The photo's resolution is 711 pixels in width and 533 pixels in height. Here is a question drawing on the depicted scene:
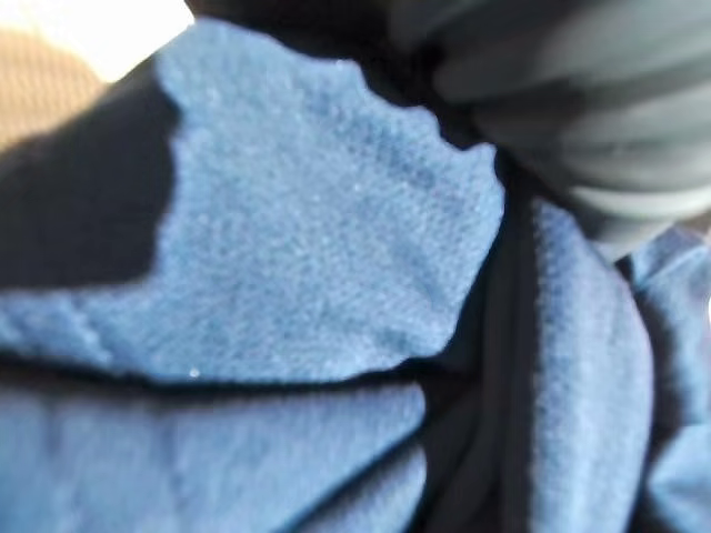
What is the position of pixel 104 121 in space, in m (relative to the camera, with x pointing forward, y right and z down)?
(0.045, -0.033, -0.021)

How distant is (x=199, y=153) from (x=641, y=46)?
59 mm

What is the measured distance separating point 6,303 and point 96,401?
15 mm

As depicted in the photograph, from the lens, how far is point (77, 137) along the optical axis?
0.149 ft

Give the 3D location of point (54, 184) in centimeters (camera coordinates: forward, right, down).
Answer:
(4.4, -3.9, -1.3)

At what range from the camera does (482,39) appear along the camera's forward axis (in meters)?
0.052

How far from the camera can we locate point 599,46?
0.152 feet

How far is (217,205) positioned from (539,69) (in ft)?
0.165

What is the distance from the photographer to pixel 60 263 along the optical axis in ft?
0.135

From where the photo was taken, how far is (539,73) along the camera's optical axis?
52mm

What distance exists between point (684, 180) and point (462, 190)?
0.037 m

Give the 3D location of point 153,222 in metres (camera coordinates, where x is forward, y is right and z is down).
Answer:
(0.045, -0.027, -0.008)

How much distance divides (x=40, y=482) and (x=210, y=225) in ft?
0.110

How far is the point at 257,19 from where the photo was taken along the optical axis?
0.058 metres

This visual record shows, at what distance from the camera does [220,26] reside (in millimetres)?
45

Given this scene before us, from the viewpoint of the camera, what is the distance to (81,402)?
41 mm

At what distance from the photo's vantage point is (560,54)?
49mm
